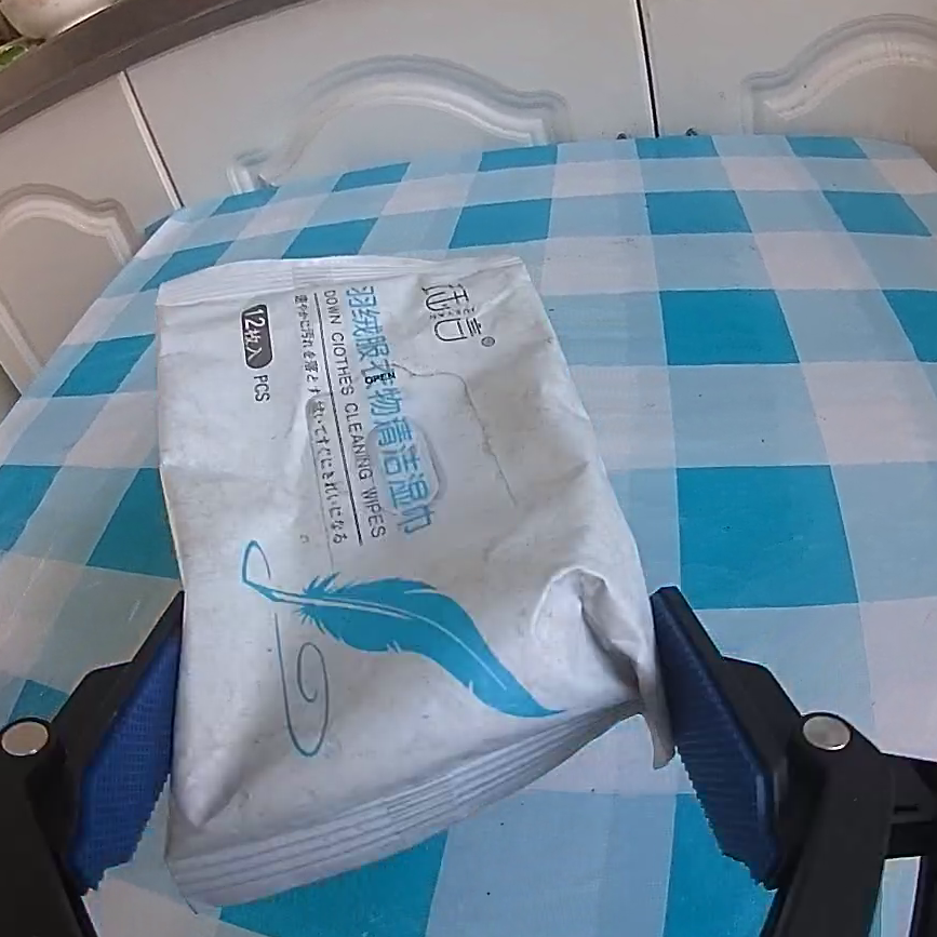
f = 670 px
- So how far away from us is the white wipes pack @ <388, 512> in this picture?
a: 0.18 m b: 0.11 m
- b: 0.11 m
- the white wipes pack @ <388, 512> how wide
a: 0.08 m b: 0.16 m c: 0.35 m d: 0.77 m
- a: 0.08 m
